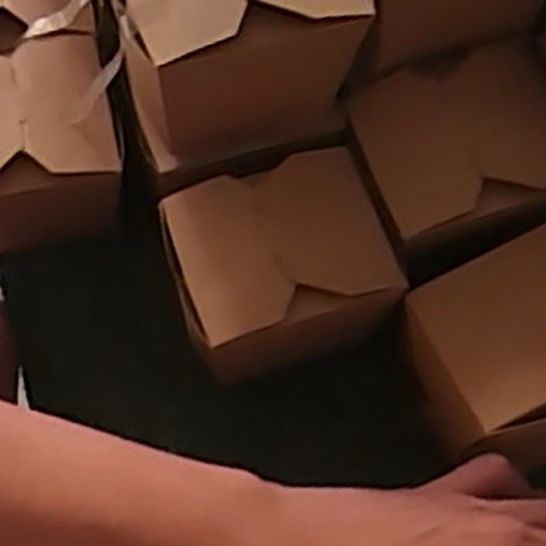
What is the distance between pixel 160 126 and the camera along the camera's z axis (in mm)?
470

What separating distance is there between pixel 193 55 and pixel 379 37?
0.315 feet

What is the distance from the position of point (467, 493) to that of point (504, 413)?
1.64 inches

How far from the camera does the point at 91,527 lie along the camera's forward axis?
1.125ft

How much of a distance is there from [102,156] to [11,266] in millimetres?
117

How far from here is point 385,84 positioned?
19.80 inches

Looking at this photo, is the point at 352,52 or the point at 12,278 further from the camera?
the point at 12,278

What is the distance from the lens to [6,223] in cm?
52.6

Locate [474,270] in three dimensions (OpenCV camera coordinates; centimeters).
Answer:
(9.7, -0.1, 49.6)

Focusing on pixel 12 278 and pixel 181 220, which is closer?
pixel 181 220

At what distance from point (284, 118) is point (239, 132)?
22 millimetres

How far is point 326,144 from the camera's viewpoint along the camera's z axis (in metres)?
0.516

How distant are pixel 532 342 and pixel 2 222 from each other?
0.894 feet

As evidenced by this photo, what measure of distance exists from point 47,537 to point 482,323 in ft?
0.755

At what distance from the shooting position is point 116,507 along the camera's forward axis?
13.64 inches

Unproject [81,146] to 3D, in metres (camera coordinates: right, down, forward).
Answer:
(-0.095, -0.062, 0.496)

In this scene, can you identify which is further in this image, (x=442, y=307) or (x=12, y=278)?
(x=12, y=278)

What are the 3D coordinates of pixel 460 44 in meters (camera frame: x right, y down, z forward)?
(0.090, -0.110, 0.505)

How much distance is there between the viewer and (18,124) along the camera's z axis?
48.9 centimetres

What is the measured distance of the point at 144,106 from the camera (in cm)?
46.0

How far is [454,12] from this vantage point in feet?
1.584
